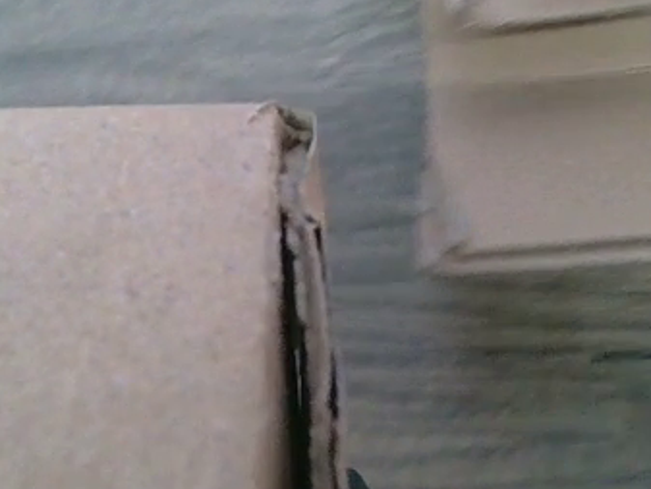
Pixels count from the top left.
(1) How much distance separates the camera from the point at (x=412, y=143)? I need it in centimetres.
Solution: ~18.5 cm
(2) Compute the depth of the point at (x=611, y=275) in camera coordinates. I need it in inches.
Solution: ~6.2 in
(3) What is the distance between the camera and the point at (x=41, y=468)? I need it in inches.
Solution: ~2.8 in
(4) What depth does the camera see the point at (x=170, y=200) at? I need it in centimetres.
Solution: ~9.1 cm
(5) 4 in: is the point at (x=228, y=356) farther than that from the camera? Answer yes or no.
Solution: no
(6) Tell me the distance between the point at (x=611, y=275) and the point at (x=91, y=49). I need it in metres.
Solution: ~0.164 m
